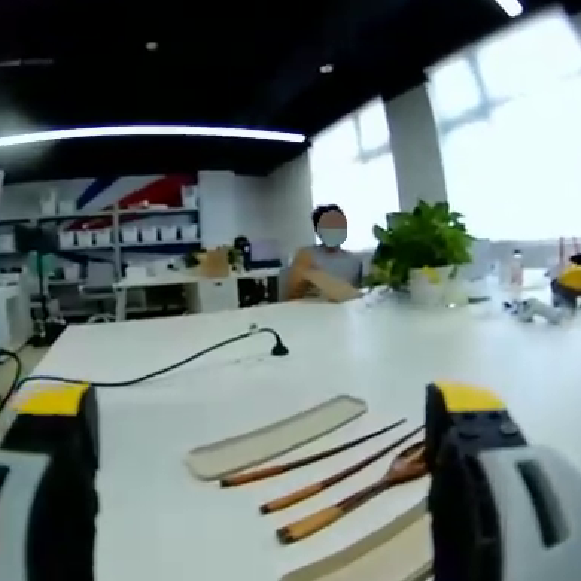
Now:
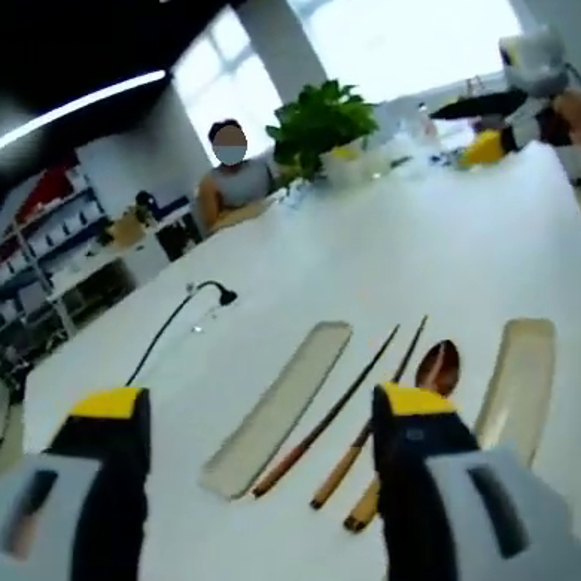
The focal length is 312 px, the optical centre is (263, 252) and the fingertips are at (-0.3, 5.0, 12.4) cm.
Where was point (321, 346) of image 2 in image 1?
[335, 410]
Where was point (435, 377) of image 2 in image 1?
[410, 460]
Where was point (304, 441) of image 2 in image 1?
[285, 466]
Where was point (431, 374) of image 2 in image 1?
[408, 457]
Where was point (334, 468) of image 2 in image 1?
[295, 492]
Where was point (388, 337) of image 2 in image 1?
[392, 424]
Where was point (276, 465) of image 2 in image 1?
[252, 472]
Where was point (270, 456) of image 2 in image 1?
[251, 464]
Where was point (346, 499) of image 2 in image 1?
[291, 516]
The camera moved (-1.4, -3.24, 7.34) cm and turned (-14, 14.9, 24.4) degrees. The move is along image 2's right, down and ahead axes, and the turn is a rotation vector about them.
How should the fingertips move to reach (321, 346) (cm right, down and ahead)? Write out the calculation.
In image 1: (335, 410)
Lens distortion: too large to triangulate
Depth ≈ 35.5 cm
Right of the camera ≈ 6.8 cm
Down from the camera ≈ 11.2 cm
From the fingertips = (right, down, depth) - fingertips = (6.8, 11.2, 35.5) - (-0.3, 5.0, 12.4) = (7.1, 6.2, 23.1) cm
If I closed now, would that point be between the fingertips? no
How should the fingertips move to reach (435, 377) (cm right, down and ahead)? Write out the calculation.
In image 1: (410, 460)
Lens distortion: too large to triangulate
Depth ≈ 21.7 cm
Right of the camera ≈ 14.4 cm
Down from the camera ≈ 10.5 cm
From the fingertips = (right, down, depth) - fingertips = (14.4, 10.5, 21.7) - (-0.3, 5.0, 12.4) = (14.7, 5.5, 9.3) cm
If I closed now, would that point be between the fingertips? no
